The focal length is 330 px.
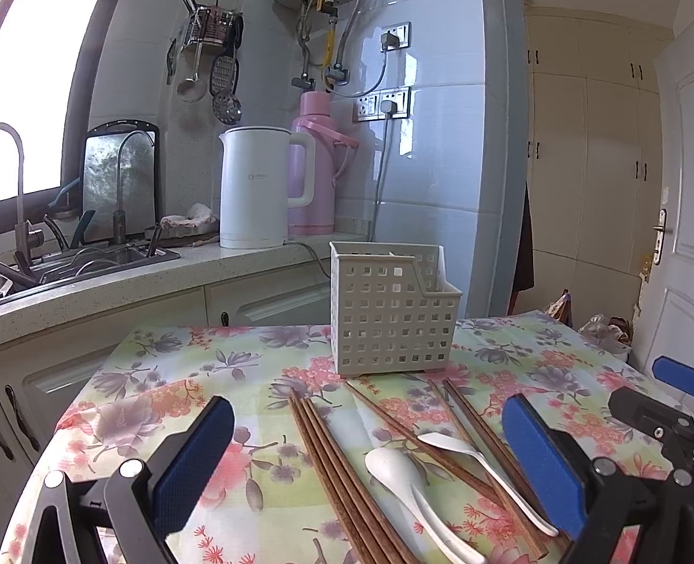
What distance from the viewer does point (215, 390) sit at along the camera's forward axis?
32.7 centimetres

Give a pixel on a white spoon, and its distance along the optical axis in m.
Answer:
(418, 494), 0.201 m

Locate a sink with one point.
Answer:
(79,260)

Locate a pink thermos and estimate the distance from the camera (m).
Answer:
(323, 168), 0.802 m

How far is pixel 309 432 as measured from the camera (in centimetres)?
27.5

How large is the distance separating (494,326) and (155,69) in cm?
118.1

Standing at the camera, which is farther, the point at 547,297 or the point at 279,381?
the point at 547,297

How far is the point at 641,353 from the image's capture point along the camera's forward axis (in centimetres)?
115.6

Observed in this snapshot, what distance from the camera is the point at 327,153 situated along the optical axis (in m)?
0.79

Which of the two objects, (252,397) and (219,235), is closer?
(252,397)

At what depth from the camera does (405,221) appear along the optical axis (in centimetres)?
78.6

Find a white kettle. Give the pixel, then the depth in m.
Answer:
[257,188], 0.608 m

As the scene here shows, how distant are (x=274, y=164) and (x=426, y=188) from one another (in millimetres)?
352

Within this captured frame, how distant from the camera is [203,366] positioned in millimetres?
379

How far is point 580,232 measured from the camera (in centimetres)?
185.5

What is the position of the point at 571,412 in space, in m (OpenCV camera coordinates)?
(0.264, 0.150, 0.294)

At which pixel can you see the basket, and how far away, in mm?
(391, 321), 360 mm

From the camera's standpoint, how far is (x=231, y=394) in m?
0.33

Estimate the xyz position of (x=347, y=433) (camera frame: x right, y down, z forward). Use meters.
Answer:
(-0.001, 0.141, 0.282)

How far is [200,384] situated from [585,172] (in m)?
2.48

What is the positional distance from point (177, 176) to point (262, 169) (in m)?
0.42

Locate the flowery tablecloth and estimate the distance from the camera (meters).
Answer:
(170, 413), 0.283 meters

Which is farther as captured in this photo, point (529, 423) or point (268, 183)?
point (268, 183)
